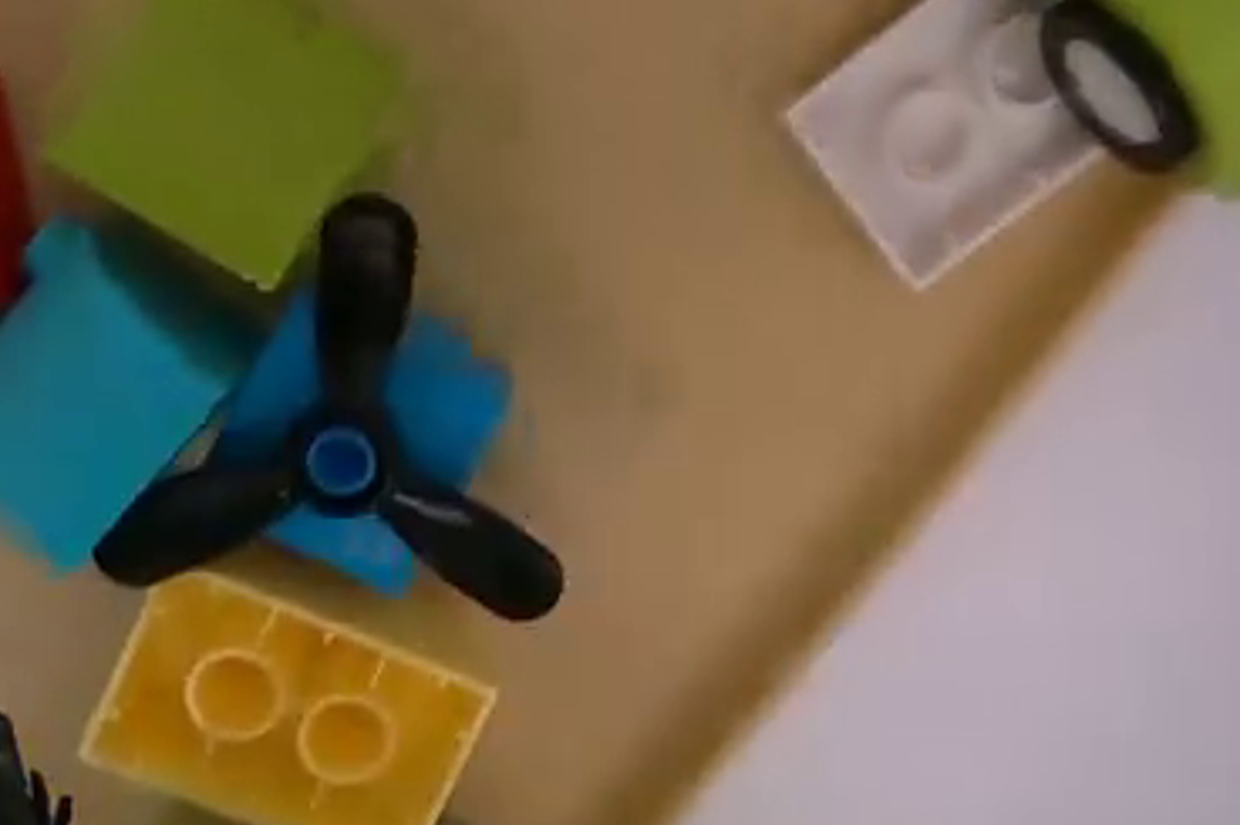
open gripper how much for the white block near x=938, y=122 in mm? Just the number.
35
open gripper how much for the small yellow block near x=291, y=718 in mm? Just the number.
30
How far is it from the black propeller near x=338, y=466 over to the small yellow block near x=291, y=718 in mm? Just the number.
39
